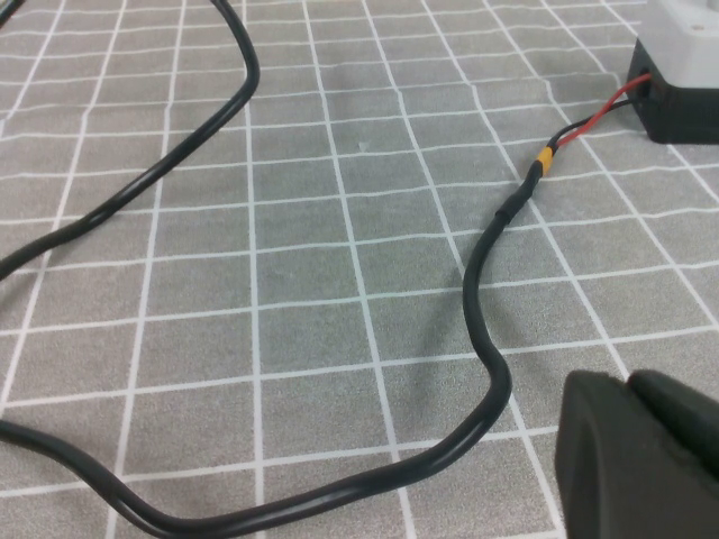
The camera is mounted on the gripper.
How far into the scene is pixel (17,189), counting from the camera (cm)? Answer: Depth: 37.3 cm.
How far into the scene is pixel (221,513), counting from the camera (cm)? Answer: Depth: 23.0 cm.
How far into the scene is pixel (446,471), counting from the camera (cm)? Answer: Depth: 23.5 cm.
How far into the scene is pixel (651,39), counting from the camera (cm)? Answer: Depth: 37.8 cm.
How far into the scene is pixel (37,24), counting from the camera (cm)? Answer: Depth: 53.4 cm.
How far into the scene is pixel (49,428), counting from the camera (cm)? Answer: Depth: 25.9 cm.
